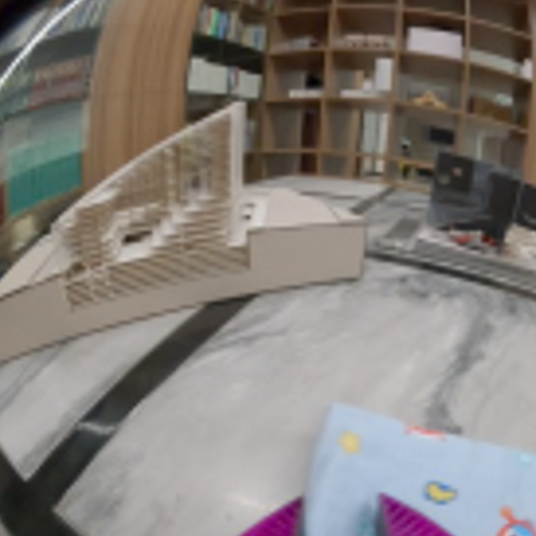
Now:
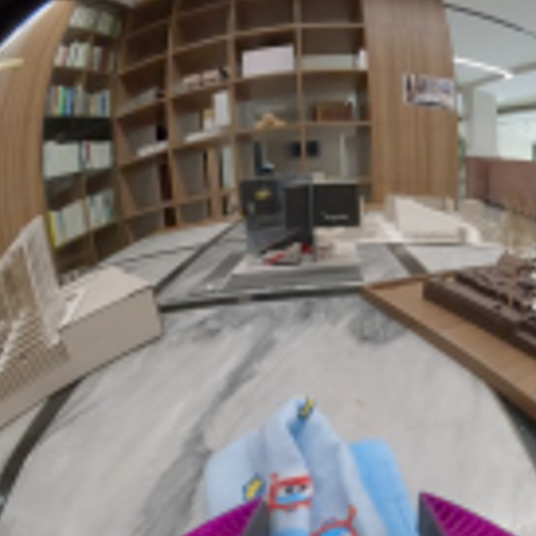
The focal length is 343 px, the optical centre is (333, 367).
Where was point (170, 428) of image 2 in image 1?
[403, 389]
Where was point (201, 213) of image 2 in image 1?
[343, 168]
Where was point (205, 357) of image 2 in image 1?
[421, 319]
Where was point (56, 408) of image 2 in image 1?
[221, 320]
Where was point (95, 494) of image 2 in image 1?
[304, 450]
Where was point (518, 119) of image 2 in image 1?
out of view
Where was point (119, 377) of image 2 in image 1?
[313, 308]
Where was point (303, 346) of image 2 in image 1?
[520, 341]
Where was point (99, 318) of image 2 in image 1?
[301, 236]
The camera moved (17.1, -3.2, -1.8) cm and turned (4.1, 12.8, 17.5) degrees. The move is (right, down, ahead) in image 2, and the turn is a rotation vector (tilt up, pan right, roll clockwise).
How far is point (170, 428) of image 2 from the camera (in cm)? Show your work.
Same point in image 1: (403, 389)
Lens distortion: too large to triangulate
Depth by eye ≈ 32.4 cm
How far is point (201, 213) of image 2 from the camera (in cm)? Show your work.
Same point in image 1: (343, 168)
Lens distortion: too large to triangulate
Depth by eye ≈ 307.6 cm
